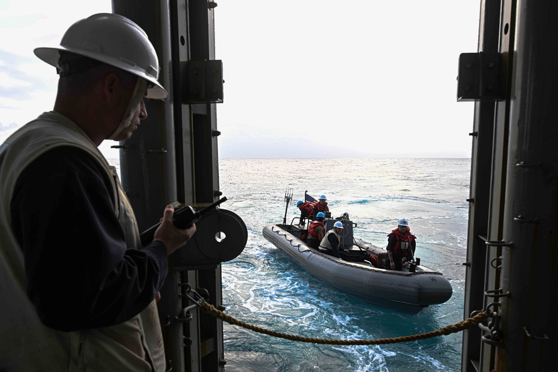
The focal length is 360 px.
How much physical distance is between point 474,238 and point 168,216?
2.48 metres

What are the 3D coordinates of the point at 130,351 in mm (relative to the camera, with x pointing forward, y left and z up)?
(1169, 487, -543)

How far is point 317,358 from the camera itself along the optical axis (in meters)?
7.59

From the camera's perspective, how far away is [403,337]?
2.53m

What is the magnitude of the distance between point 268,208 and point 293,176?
45822 millimetres

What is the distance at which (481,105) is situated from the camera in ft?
8.79

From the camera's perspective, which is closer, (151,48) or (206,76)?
(151,48)

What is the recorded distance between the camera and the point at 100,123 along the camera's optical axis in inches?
46.7

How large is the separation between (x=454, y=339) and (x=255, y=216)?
21.4 metres

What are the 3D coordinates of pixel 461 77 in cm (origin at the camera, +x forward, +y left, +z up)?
(238, -122, 72)

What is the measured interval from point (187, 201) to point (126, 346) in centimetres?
158

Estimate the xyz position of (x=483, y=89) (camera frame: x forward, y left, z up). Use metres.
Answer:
(2.29, -1.31, 0.62)

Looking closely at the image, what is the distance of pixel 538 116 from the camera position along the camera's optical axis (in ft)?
6.21

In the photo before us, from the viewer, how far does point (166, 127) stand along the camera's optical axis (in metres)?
2.27

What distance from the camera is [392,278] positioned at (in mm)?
9258

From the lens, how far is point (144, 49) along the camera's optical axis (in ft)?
4.22

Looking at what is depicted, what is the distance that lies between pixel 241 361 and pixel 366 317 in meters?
3.93

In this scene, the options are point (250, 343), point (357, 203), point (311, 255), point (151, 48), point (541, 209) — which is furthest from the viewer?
point (357, 203)

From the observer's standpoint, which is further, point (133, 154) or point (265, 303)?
point (265, 303)

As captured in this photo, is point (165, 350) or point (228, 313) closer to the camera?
point (165, 350)

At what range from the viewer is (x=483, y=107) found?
2.67 m

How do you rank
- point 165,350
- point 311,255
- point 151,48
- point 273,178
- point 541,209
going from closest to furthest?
point 151,48 < point 541,209 < point 165,350 < point 311,255 < point 273,178

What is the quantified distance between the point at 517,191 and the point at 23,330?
232 centimetres
